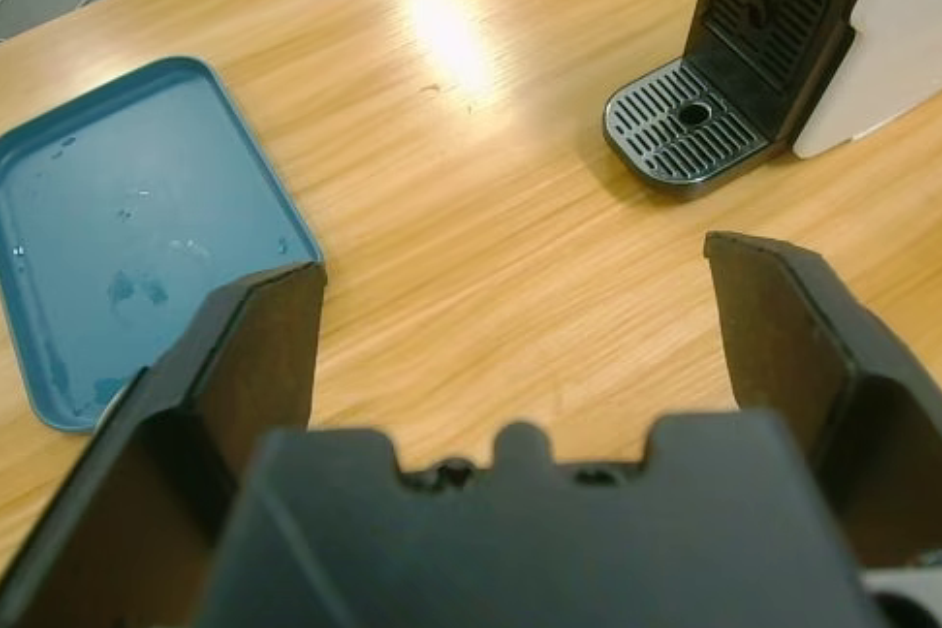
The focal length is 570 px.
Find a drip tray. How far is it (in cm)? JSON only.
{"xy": [669, 123], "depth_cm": 34.7}
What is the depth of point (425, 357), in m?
0.316
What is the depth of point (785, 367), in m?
0.094
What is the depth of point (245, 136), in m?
0.379
